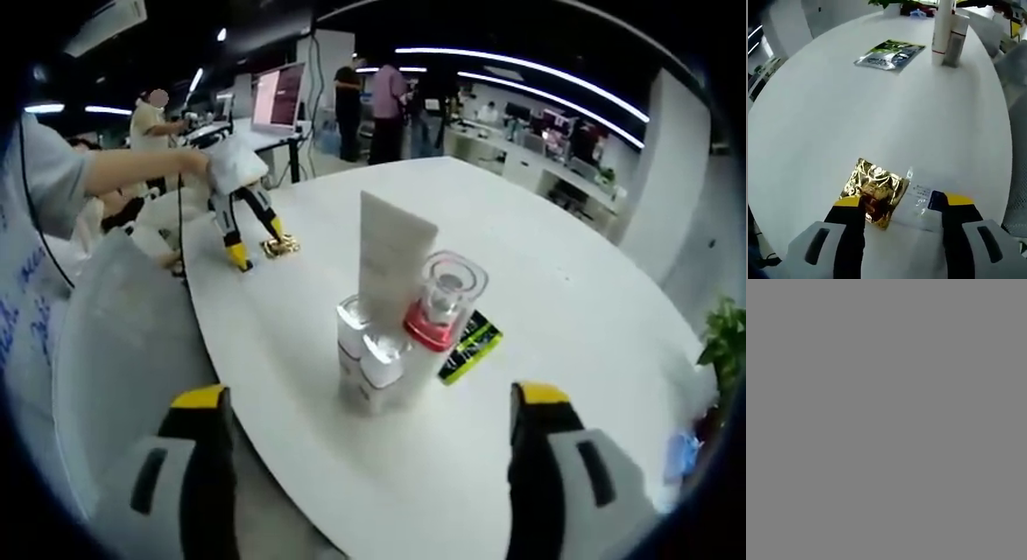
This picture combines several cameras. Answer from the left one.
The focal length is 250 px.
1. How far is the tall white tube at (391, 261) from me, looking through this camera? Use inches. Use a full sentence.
The distance between the lens and the tall white tube at (391, 261) is 6.2 in.
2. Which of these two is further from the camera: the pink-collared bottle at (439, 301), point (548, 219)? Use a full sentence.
Comparing point (548, 219) and the pink-collared bottle at (439, 301), the more distant object is point (548, 219).
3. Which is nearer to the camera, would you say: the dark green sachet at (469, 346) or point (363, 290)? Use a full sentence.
Comparing the dark green sachet at (469, 346) with point (363, 290), the nearer to the camera is point (363, 290).
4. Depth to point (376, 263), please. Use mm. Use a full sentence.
The distance between the lens and point (376, 263) is 167 mm.
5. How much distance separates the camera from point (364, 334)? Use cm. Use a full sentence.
Point (364, 334) has a depth from the camera of 16.1 cm.
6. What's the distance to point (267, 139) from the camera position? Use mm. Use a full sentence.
In camera coordinates, point (267, 139) has a depth of 602 mm.
